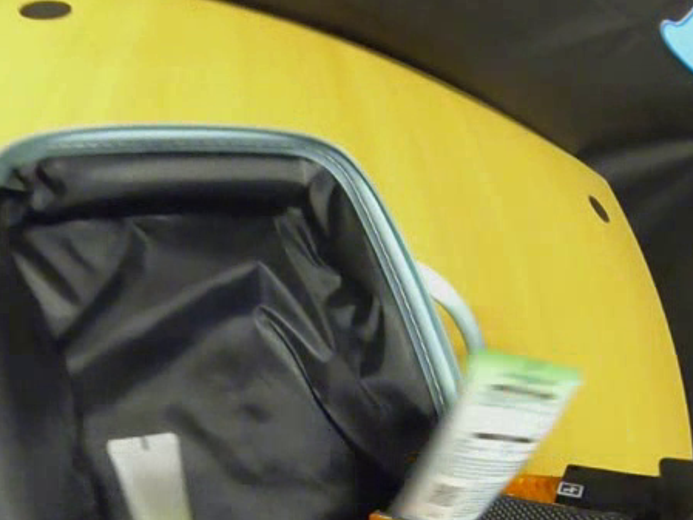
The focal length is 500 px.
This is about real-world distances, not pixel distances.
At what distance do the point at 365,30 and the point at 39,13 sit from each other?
409 millimetres

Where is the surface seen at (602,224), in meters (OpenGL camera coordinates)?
(0.463, 0.092, -0.803)

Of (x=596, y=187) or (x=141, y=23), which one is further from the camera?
(x=596, y=187)

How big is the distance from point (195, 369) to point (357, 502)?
13.7 cm

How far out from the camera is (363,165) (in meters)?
0.471

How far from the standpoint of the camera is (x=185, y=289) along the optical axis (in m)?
0.280

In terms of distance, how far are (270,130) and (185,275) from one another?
11.7cm

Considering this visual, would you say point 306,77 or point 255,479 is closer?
point 255,479

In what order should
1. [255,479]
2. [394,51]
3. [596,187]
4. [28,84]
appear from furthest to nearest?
[596,187]
[394,51]
[28,84]
[255,479]

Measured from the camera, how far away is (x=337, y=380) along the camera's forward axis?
305 mm

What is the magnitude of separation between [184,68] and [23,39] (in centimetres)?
15.9

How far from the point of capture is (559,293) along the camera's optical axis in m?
0.562

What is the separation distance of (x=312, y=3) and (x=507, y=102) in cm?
35.5

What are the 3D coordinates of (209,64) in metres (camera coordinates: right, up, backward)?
(-0.120, 0.228, -0.449)

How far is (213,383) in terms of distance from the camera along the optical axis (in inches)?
10.28

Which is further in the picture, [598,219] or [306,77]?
[598,219]

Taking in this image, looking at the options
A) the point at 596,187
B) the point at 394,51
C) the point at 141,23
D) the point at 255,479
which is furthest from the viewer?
the point at 596,187

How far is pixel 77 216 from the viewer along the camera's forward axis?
0.857 ft

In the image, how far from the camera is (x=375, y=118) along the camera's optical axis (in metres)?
0.541

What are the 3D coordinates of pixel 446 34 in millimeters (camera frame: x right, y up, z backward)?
(163, 362, -629)

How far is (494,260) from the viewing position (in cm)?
50.9

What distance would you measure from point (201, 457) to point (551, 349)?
1.291 feet

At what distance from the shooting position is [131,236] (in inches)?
11.06
